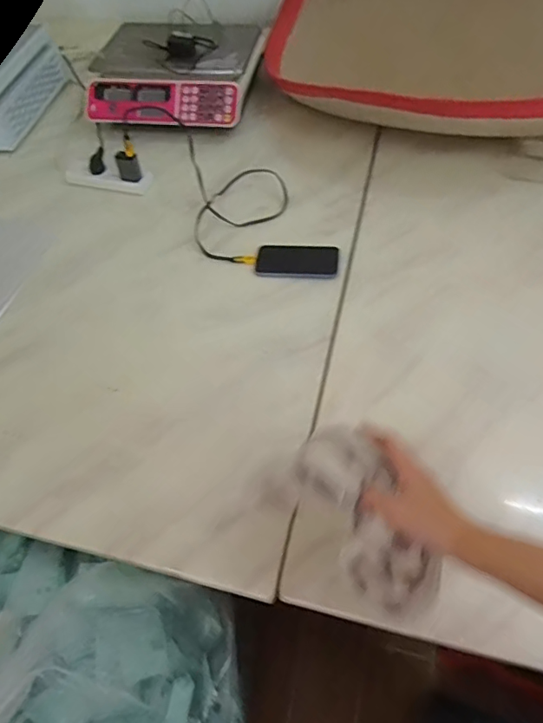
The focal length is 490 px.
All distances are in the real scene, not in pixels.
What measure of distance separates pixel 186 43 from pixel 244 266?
1.862 feet

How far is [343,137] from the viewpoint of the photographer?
107.0 centimetres

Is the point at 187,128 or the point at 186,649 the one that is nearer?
the point at 186,649

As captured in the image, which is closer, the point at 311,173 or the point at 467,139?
the point at 467,139

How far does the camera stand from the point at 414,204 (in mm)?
906

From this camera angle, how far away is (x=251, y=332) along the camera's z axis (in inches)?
30.26

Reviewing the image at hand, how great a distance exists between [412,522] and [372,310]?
434mm

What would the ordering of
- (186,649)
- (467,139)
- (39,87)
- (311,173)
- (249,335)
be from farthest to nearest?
(39,87) > (311,173) > (467,139) > (249,335) > (186,649)

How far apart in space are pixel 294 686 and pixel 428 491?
3.193 ft

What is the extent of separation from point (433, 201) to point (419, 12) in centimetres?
70.8

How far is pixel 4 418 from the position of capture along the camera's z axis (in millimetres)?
735

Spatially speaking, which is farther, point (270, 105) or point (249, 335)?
point (270, 105)

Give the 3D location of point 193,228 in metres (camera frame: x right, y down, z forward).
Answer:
(-0.147, -0.252, 0.925)

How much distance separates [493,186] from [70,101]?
1.009 metres

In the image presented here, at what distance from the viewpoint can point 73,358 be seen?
2.576 feet

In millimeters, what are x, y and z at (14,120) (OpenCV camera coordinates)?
(-565, -531, 1074)

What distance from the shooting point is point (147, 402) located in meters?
0.717

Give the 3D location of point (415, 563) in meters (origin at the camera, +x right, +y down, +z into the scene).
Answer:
(0.138, 0.193, 0.466)

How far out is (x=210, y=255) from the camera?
34.54 inches

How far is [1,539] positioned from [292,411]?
451 mm

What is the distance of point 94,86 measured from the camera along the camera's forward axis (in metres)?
1.066

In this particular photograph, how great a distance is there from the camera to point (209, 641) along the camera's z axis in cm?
64.3

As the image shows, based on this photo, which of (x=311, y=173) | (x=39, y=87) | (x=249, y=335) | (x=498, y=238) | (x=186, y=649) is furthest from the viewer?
(x=39, y=87)
